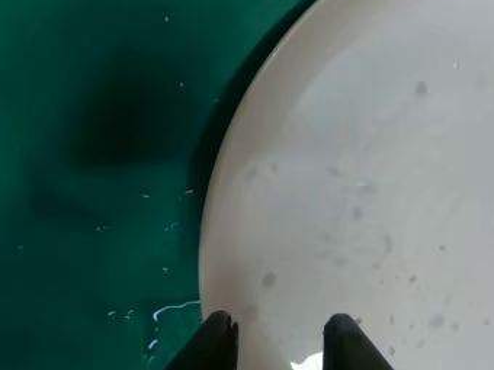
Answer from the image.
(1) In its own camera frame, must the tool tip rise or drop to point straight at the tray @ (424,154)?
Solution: Up
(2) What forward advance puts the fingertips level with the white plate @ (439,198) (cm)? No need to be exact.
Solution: 6 cm
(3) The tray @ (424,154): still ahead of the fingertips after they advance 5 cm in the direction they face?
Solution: Yep
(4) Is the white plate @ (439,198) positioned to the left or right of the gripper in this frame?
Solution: Right
